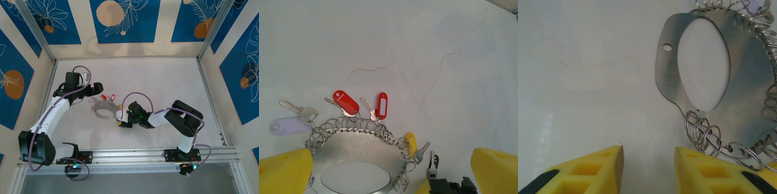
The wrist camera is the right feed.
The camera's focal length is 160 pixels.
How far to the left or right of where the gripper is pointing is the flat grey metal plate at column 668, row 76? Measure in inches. 0.7 inches to the right.
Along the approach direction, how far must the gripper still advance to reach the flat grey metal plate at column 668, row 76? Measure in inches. Approximately 2.5 inches.
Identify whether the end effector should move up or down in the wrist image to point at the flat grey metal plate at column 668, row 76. Up.
